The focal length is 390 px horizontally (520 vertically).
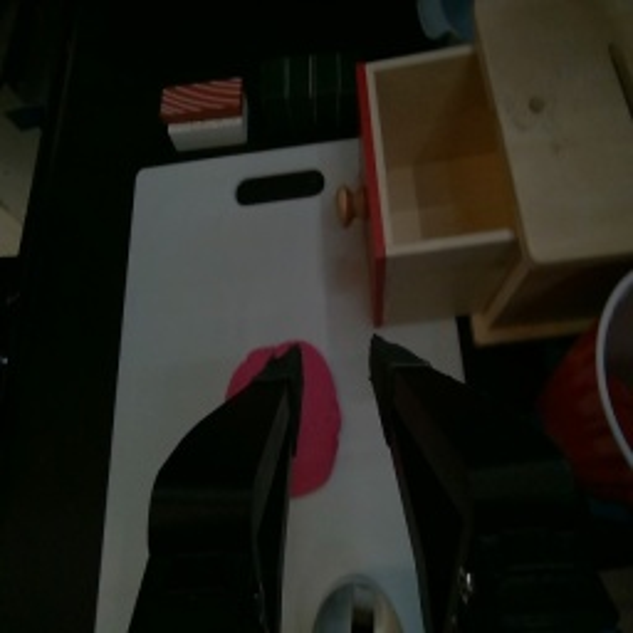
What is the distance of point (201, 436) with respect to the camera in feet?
0.280

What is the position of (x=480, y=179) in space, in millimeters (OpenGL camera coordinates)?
(142, 89, -331)

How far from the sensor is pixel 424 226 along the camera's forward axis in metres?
0.324

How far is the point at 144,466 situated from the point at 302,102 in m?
0.267

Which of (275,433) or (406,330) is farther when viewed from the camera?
(406,330)

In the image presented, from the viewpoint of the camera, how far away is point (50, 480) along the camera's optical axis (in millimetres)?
295

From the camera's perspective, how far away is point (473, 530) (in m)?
0.072

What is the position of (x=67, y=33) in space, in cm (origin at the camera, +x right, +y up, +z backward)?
(-27.6, 23.6, -42.7)

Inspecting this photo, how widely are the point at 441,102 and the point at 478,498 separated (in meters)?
0.276

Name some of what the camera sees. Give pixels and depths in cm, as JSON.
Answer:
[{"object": "pale wooden box", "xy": [565, 161], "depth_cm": 22.2}]

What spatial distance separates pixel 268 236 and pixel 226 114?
10.2 centimetres

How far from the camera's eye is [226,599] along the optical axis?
66 mm

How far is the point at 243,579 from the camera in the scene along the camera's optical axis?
0.069 m

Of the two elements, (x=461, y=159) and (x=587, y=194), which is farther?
(x=461, y=159)

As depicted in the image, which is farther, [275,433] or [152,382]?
[152,382]

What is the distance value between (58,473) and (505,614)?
0.333m

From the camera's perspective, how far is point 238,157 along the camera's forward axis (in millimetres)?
369

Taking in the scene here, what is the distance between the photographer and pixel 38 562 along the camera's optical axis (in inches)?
11.01
